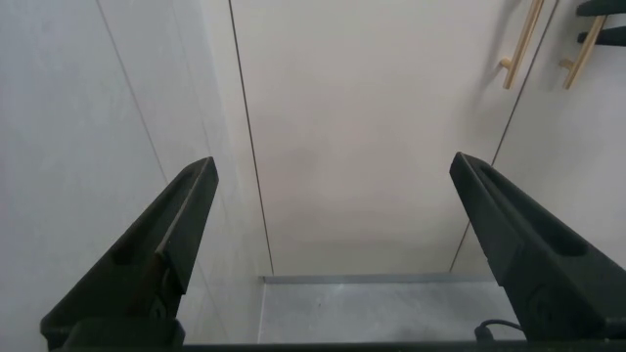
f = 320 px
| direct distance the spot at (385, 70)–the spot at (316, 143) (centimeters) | 15 |
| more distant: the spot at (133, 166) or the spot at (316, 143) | spot at (316, 143) |
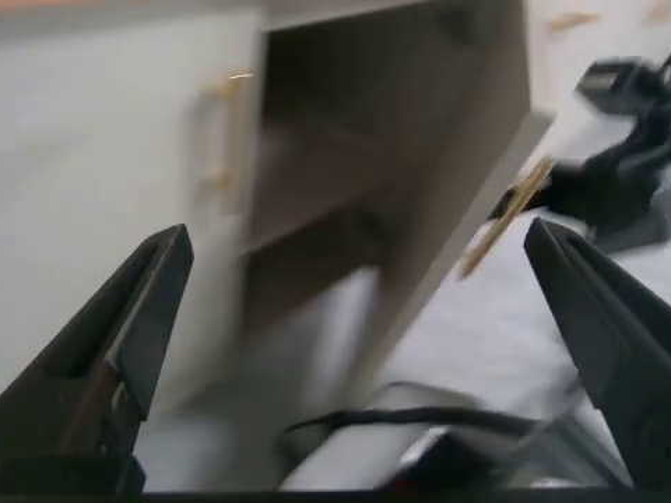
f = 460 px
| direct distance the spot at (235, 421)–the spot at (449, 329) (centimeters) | 53 |
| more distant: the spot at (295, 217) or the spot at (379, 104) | spot at (379, 104) |
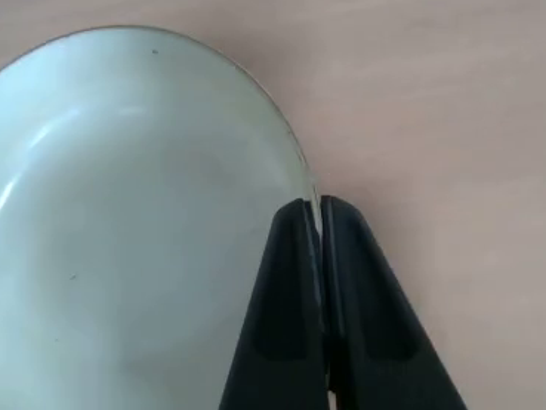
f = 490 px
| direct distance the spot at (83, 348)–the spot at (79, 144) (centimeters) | 7 |
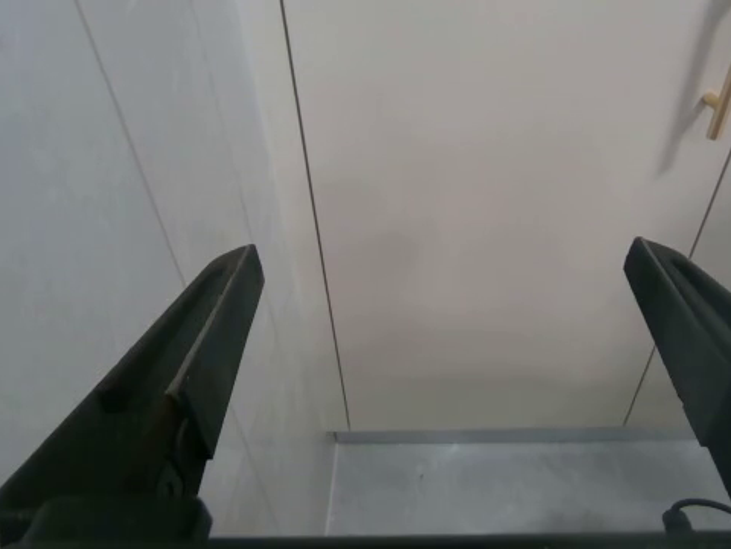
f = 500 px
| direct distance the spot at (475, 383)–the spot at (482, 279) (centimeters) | 18 |
